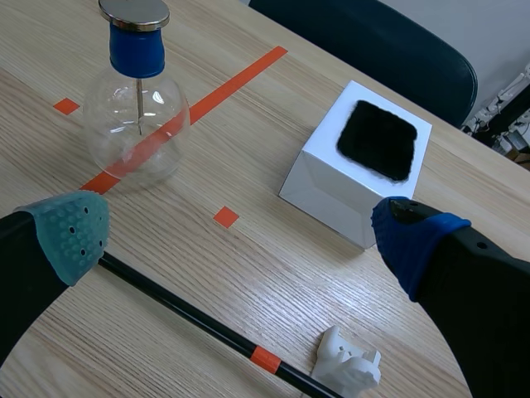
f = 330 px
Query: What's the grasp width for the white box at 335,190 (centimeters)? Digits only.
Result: 11.1
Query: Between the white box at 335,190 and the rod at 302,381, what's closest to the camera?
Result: rod
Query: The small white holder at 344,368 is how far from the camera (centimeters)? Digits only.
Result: 23.6
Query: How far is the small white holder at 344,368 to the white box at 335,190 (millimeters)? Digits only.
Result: 155
